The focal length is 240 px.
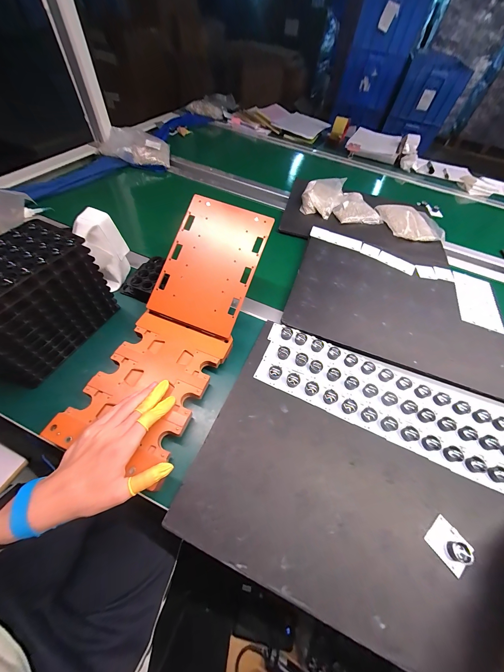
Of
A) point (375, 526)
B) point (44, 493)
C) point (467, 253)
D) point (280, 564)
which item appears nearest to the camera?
point (44, 493)

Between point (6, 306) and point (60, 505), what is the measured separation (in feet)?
0.799

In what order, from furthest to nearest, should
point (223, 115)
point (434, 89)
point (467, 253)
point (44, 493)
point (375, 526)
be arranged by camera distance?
point (434, 89) → point (223, 115) → point (467, 253) → point (375, 526) → point (44, 493)

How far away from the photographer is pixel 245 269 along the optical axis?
41.7cm

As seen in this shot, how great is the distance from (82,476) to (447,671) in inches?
17.57

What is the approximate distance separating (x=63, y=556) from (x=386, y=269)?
0.853 m

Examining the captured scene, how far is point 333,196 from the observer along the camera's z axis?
72.8cm

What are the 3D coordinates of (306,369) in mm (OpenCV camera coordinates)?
(100, 61, 432)

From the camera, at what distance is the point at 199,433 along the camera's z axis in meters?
0.366

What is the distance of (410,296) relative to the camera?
21.74 inches

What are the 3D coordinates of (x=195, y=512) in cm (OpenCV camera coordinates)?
(-7.3, 22.9, 30.4)

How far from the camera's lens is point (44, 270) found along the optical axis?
0.317m

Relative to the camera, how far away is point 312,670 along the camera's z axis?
1.851 feet

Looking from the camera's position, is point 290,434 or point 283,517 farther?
point 290,434

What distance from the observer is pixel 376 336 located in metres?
0.487

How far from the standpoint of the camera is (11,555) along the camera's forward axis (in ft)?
1.173

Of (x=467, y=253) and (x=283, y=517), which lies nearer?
(x=283, y=517)

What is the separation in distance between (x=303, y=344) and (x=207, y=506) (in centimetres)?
30.1

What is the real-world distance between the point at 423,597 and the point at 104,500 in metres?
0.396

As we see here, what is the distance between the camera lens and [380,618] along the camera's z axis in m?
0.270

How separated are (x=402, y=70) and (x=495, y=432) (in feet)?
7.867

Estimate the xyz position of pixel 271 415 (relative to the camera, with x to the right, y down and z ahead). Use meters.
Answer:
(0.032, 0.130, 0.383)

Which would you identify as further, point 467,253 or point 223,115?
point 223,115
